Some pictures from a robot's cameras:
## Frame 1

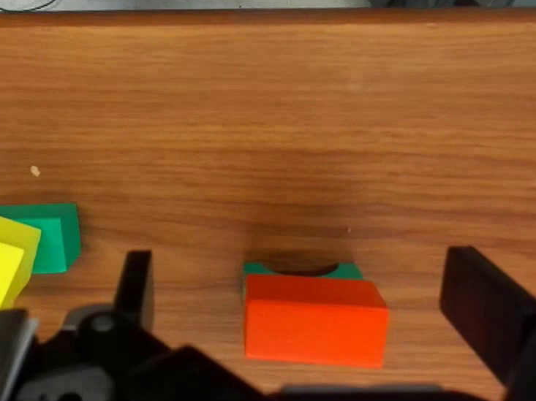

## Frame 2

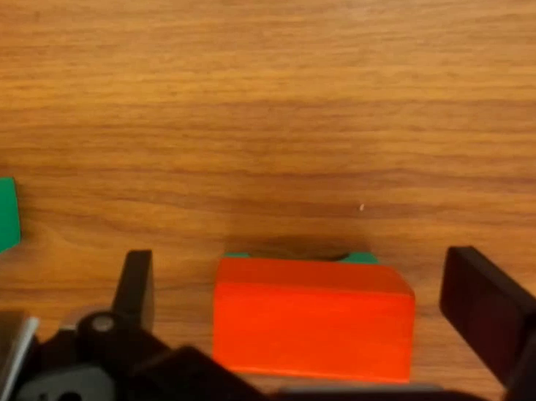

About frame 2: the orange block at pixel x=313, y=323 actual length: 2.5 inches
